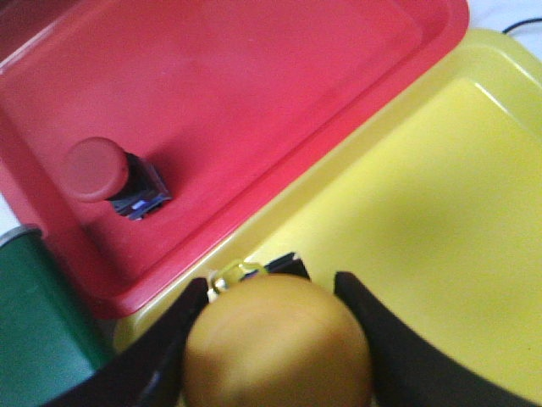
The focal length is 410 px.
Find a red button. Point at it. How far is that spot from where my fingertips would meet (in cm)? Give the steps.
Where the fingertips would meet: pixel (276, 307), depth: about 11.7 cm
Red button: pixel (95, 165), depth: about 24.3 cm
Forward = object depth - fingertip depth = 24.3 - 11.7 = 12.6 cm
Right of the fingertips: about -10.5 cm
Down from the fingertips: about -4.9 cm
Total distance = sqrt(forward^2 + right^2 + down^2) = sqrt(12.6^2 + (-10.5)^2 + (-4.9)^2) = 17.1 cm
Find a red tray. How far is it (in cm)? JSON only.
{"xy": [232, 93], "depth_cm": 31.6}
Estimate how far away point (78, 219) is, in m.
0.310
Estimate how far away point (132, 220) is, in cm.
30.5
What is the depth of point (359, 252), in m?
0.279
